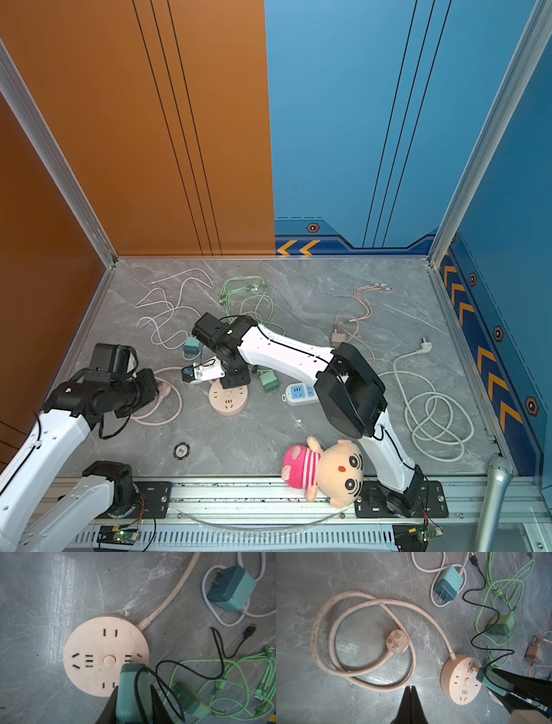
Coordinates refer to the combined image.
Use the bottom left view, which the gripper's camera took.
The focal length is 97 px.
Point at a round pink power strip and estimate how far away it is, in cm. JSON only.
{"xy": [97, 647], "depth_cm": 11.0}
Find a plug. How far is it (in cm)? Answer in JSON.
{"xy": [131, 679], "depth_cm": 8.1}
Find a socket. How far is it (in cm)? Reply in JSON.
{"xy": [108, 685], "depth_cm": 12.5}
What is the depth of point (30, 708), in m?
0.14
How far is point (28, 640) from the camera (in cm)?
12.1
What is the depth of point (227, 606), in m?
0.14
